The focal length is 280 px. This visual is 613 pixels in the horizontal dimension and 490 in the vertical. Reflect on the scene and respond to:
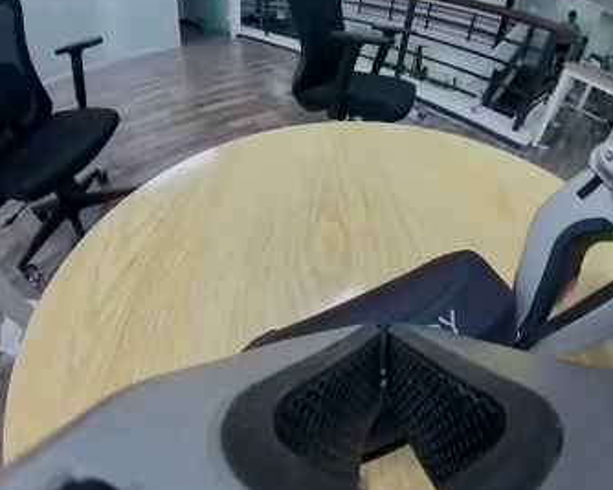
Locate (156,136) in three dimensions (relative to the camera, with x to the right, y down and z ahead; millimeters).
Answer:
(-1004, -656, 1692)

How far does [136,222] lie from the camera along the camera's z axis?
228 mm

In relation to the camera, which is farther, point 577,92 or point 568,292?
point 577,92

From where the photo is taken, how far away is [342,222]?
0.748 ft

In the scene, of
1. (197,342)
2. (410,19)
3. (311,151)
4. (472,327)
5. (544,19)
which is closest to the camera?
(472,327)

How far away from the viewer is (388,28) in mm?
1073

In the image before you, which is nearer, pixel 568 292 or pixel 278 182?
pixel 568 292

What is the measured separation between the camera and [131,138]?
168.3 centimetres

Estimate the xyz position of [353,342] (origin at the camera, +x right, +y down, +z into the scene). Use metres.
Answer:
(0.015, 0.034, 0.094)

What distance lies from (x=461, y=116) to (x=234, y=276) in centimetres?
234.9

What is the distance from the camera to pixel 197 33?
3.958 meters

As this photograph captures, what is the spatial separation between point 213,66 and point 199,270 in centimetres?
322.3

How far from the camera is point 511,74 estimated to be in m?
1.558

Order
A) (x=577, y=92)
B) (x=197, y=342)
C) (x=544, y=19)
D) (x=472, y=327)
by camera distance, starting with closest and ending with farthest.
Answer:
1. (x=472, y=327)
2. (x=197, y=342)
3. (x=544, y=19)
4. (x=577, y=92)

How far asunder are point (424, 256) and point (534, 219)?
3.45 inches

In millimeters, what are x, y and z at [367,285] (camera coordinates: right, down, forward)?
(41, 29, 191)

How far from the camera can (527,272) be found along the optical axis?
0.441 ft

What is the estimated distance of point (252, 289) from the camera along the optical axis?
0.630ft

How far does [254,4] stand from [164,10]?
159.5cm

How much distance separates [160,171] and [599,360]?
1.711 meters

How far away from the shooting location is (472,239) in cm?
21.0

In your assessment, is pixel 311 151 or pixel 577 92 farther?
pixel 577 92

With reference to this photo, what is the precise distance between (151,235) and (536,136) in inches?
97.95
